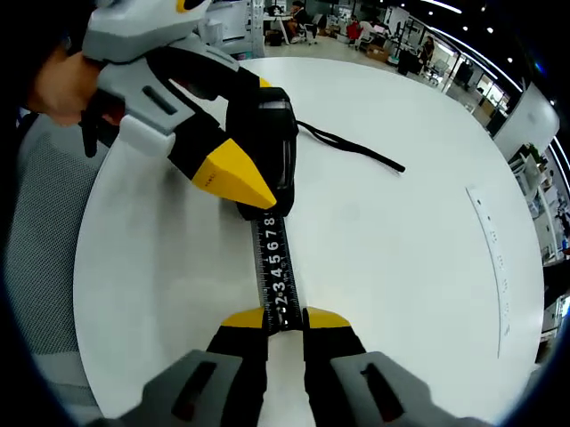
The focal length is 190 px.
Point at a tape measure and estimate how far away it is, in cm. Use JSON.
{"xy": [276, 280], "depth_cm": 12.0}
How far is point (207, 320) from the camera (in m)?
0.12
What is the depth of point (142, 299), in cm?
11.4
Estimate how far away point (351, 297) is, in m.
0.13
